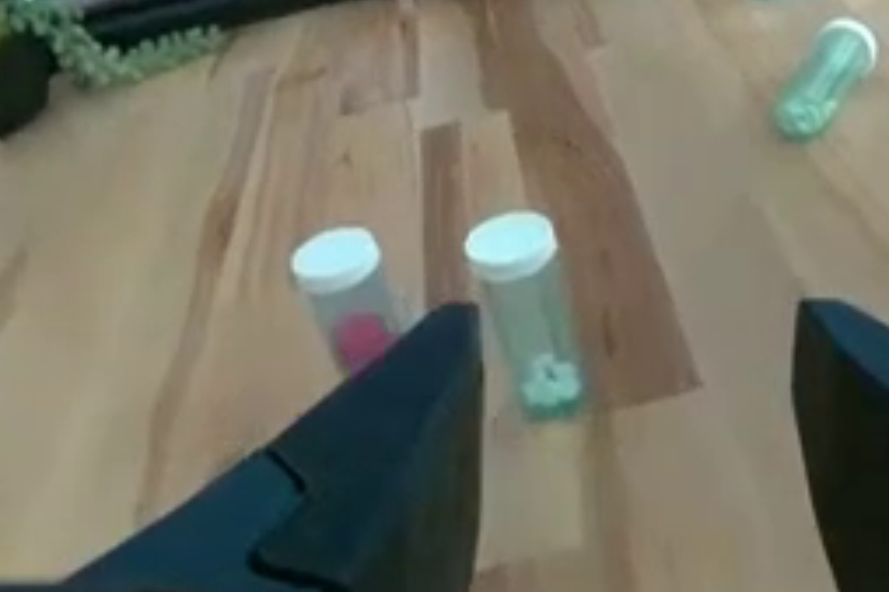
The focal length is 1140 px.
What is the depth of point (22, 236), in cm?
54.1
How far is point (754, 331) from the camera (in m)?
0.369
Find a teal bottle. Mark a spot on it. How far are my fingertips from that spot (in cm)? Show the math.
Where the fingertips would meet: at (659, 344), depth ~ 10.9 cm
Teal bottle: at (519, 310), depth ~ 33.5 cm
Forward = object depth - fingertip depth = 33.5 - 10.9 = 22.6 cm
Right of the fingertips ~ -1.9 cm
Down from the fingertips ~ 2.8 cm
Distance = sqrt(forward**2 + right**2 + down**2) = sqrt(22.6**2 + (-1.9)**2 + 2.8**2) = 22.9 cm
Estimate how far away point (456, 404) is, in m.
0.086
